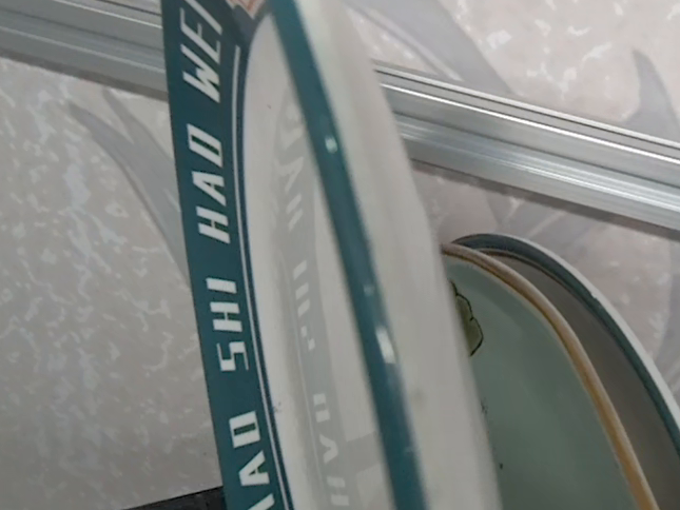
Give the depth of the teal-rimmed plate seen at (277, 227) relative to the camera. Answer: Roughly 200 mm from the viewpoint.
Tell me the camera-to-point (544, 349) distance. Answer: 177 mm.
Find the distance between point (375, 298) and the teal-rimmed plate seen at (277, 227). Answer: 139 mm
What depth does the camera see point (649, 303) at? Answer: 339 mm, roughly.
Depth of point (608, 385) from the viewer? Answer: I'd say 161 mm.
